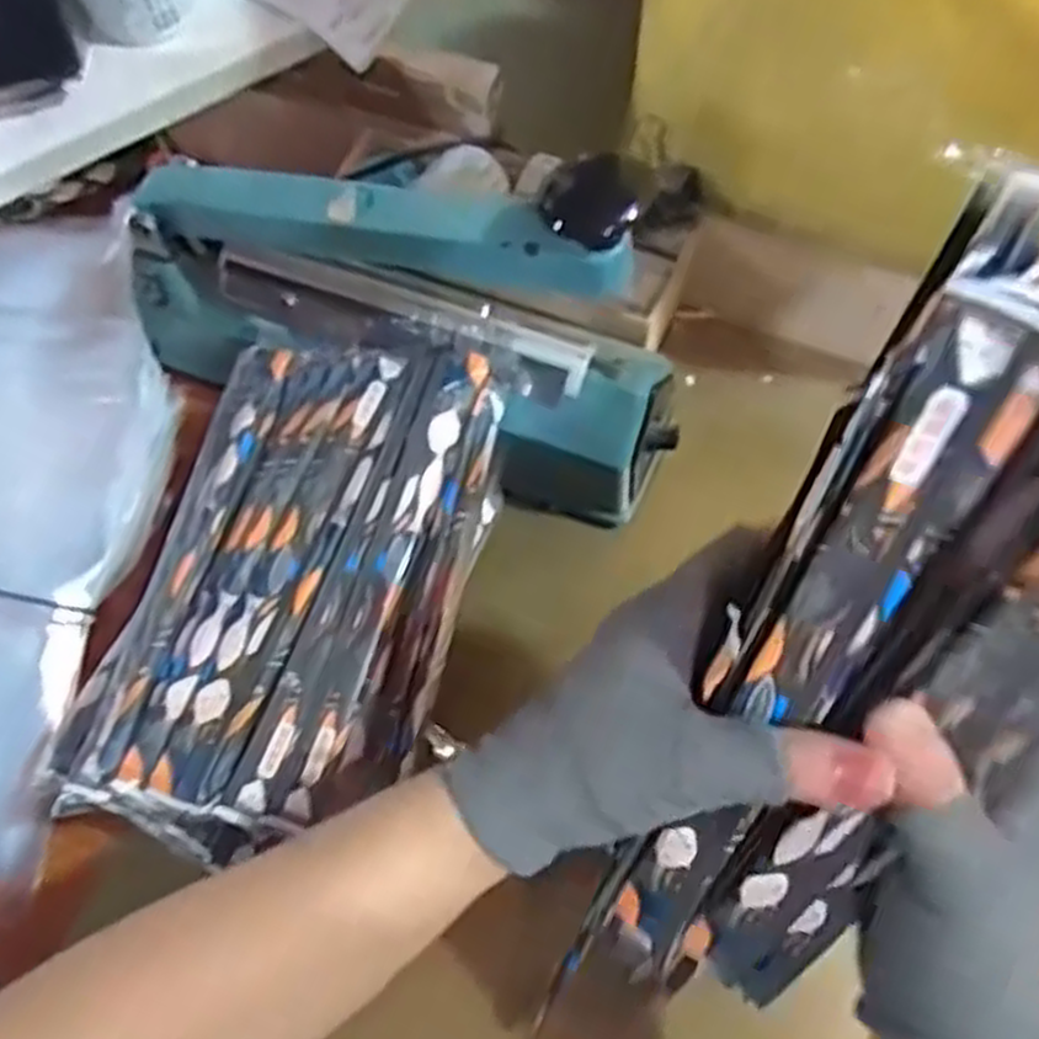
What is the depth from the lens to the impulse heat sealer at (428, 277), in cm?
47.1
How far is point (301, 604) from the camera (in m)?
0.417
